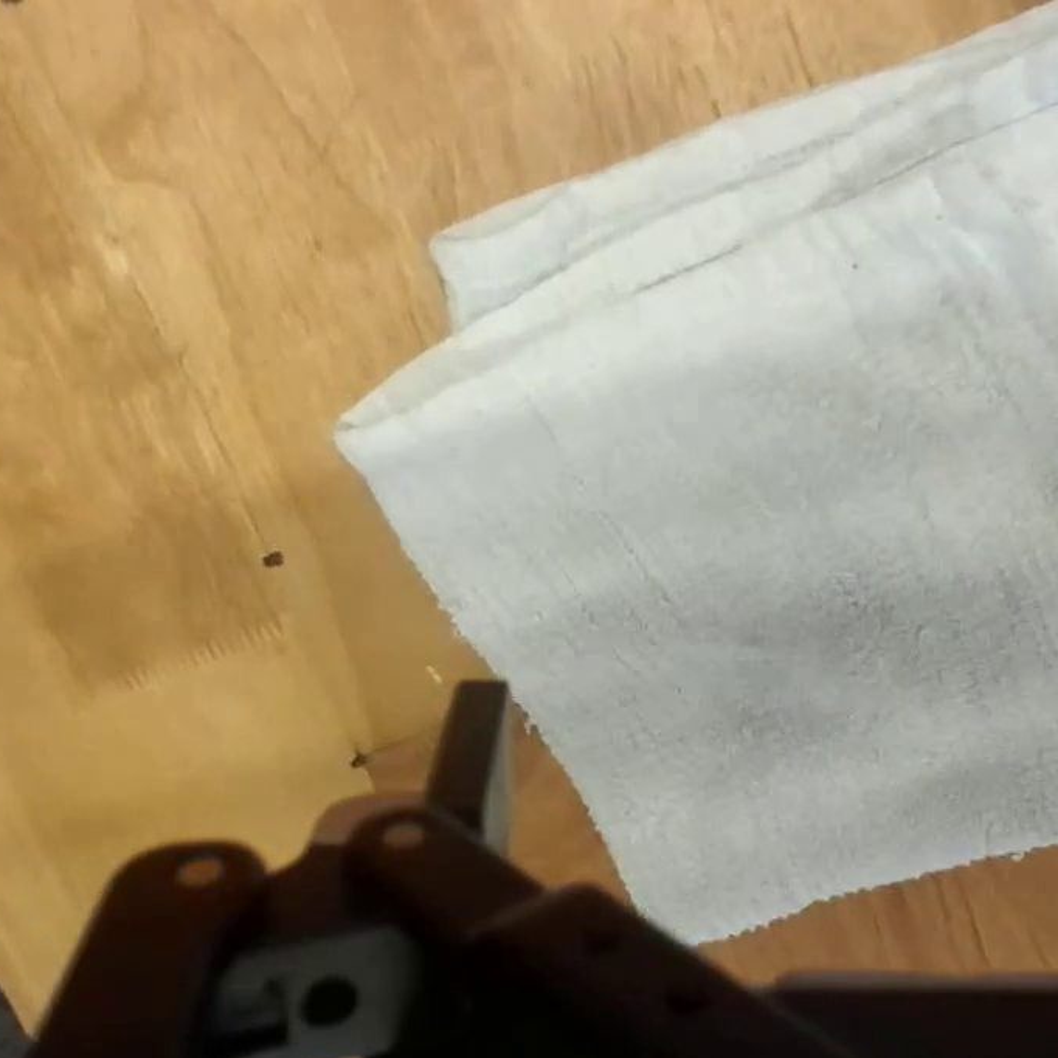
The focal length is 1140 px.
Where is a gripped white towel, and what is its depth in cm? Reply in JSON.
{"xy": [836, 463], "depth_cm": 28.9}
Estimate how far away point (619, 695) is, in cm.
30.9
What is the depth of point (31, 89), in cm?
29.4
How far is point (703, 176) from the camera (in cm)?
28.2
